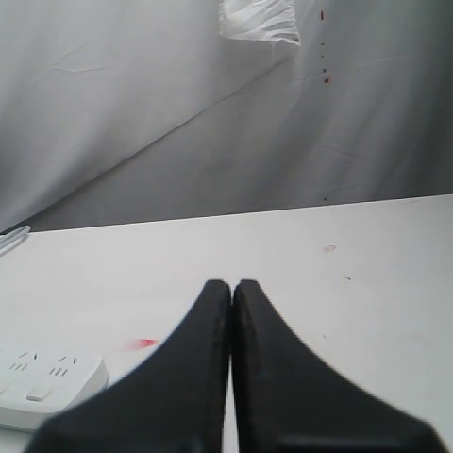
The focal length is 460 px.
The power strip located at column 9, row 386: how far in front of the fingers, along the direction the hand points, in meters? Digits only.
0.212
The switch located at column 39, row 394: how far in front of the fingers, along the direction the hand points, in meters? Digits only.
0.198
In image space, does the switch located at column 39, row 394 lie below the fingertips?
yes
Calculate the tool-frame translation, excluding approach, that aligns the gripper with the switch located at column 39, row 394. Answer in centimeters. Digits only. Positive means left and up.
[14.7, -19.5]
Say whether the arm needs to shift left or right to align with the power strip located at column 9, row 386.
left
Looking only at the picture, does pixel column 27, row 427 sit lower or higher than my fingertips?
lower
